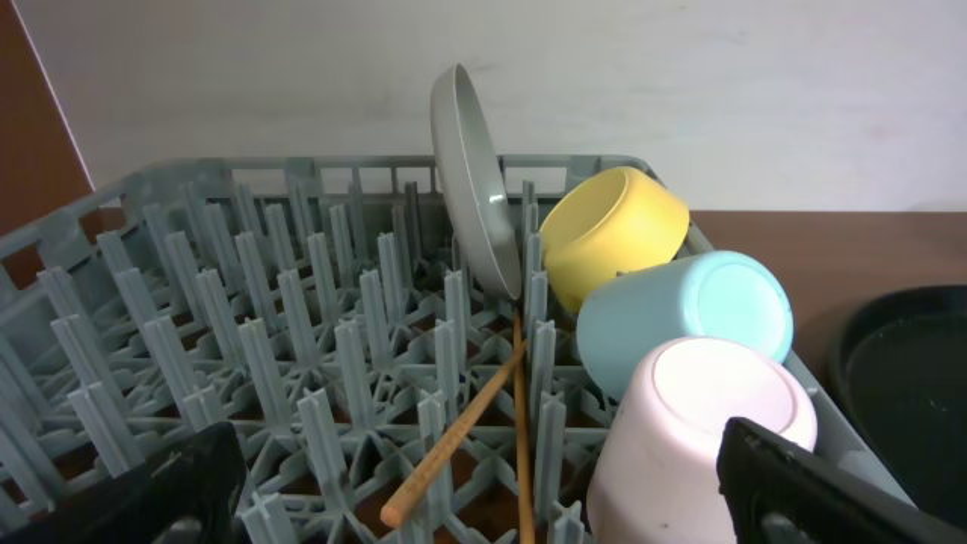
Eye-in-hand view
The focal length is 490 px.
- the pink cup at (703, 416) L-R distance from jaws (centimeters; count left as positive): -7.1
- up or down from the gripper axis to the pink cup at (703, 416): down
